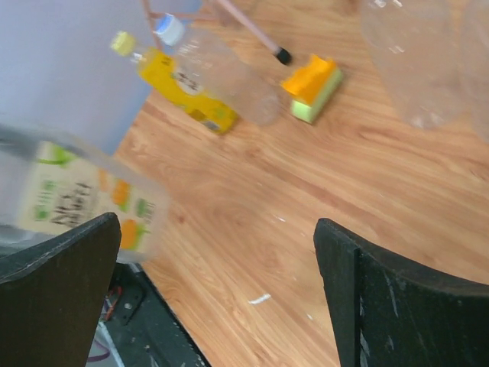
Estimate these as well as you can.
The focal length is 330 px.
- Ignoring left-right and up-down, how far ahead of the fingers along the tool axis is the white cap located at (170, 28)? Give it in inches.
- It's 12.0 inches.
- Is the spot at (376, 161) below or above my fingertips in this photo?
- In the photo, the spot at (376, 161) is above the fingertips.
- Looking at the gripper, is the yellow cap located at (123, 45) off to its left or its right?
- For the yellow cap located at (123, 45), it's left.
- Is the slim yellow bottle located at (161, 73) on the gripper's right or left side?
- Left, as far as I can tell.
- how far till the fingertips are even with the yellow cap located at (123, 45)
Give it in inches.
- 13.3 inches from the fingertips.
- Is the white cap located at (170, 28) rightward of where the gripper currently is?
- No.
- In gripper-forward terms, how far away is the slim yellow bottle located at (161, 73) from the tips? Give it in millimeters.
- About 333 millimeters, forward only.
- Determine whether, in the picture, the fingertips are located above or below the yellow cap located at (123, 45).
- In the picture, the fingertips are below the yellow cap located at (123, 45).
